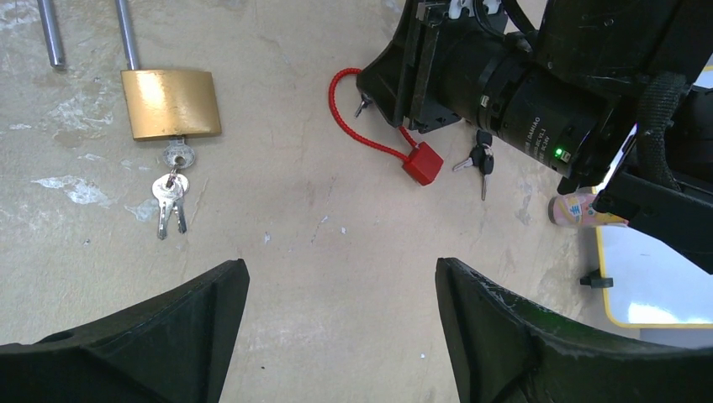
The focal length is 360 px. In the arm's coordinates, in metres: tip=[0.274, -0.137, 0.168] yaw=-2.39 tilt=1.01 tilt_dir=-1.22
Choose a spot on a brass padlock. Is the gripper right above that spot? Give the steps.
Brass padlock: at (171, 102)
Spot straight below the gripper: (244, 246)
Error right in the image ≈ -0.056 m
Error up in the image ≈ 0.099 m
Image right, in the arm's axes = (cos(yaw), sin(yaw)) = (cos(-2.39), sin(-2.39)) = (-0.731, -0.683)
Image up, in the arm's axes = (-sin(yaw), cos(yaw)) = (0.683, -0.731)
Move = error right · image right + error up · image up = -0.056 · (-0.731, -0.683) + 0.099 · (0.683, -0.731) = (0.109, -0.034) m
Target = tip + move = (0.274, -0.137) + (0.109, -0.034) = (0.383, -0.171) m
Distance to move = √(0.109² + (-0.034)²) = 0.114 m
Lined up (within 0.02 m)? 0.114 ≥ 0.02, so no
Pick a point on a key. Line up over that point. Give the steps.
Key: at (486, 165)
Spot straight below the gripper: (244, 246)
Error right in the image ≈ 0.271 m
Error up in the image ≈ 0.089 m
Image right, in the arm's axes = (cos(yaw), sin(yaw)) = (cos(-2.39), sin(-2.39)) = (-0.731, -0.683)
Image up, in the arm's axes = (-sin(yaw), cos(yaw)) = (0.683, -0.731)
Move = error right · image right + error up · image up = 0.271 · (-0.731, -0.683) + 0.089 · (0.683, -0.731) = (-0.137, -0.250) m
Target = tip + move = (0.274, -0.137) + (-0.137, -0.250) = (0.137, -0.387) m
Distance to move = √((-0.137)² + (-0.250)²) = 0.285 m
Lined up before moving (within 0.02 m)? 0.285 ≥ 0.02, so no
